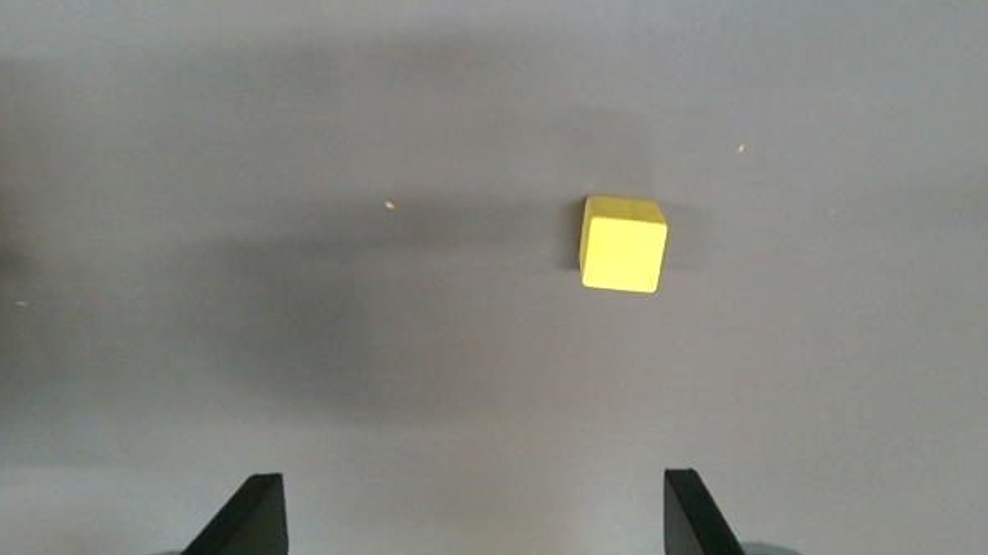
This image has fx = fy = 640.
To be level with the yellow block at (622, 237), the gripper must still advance 0.260 m.
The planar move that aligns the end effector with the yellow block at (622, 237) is 0.081 m right and 0.038 m up.
